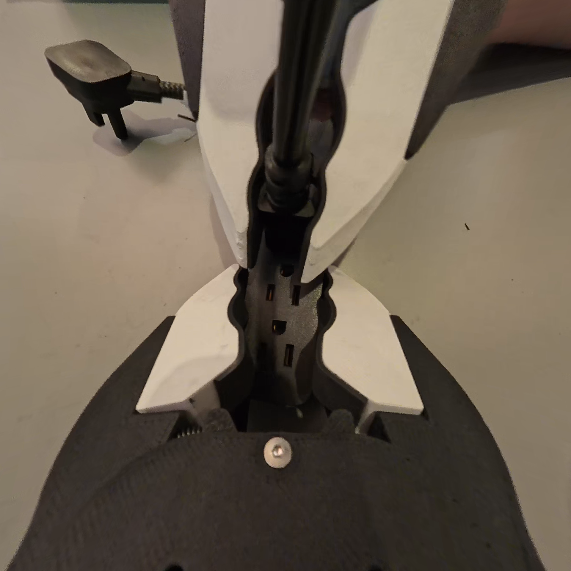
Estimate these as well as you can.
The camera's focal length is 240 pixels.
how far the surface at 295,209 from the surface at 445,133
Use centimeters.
16.3 cm.
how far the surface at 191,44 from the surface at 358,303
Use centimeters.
10.4 cm.
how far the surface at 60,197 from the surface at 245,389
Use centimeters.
18.7 cm.
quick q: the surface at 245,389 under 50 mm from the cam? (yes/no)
No.
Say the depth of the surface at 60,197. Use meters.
0.162 m.
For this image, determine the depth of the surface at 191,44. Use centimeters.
7.4 cm.
